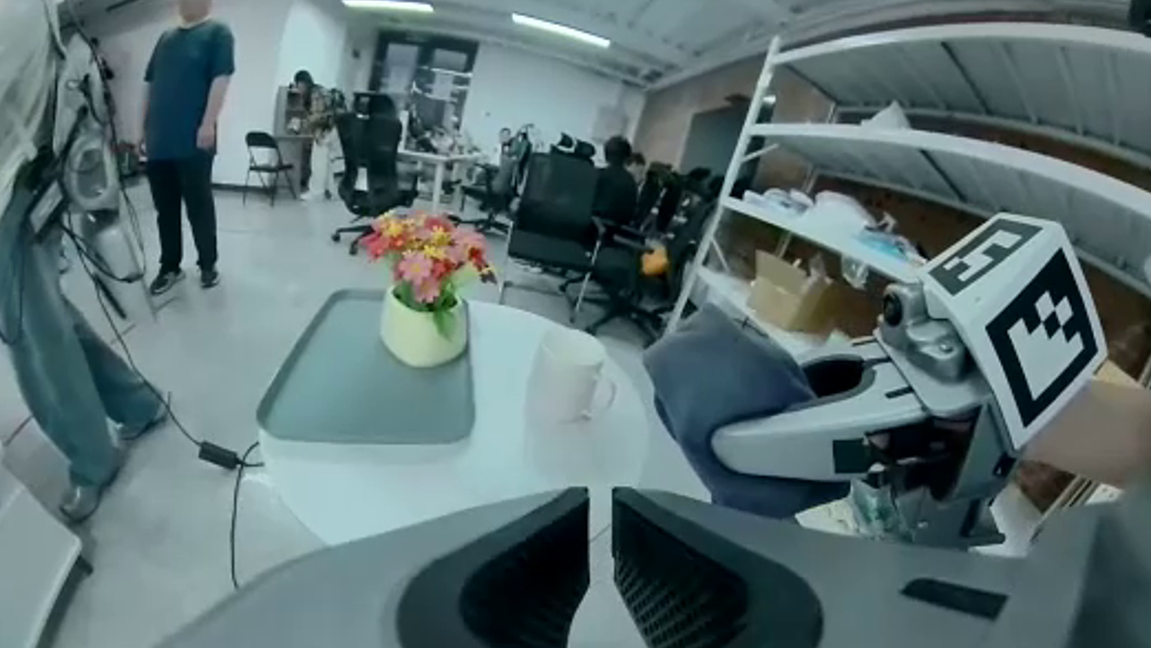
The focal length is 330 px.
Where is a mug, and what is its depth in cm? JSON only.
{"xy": [568, 370], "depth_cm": 36.3}
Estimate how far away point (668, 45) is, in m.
3.510
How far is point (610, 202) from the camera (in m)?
2.196
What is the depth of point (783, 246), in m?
1.942
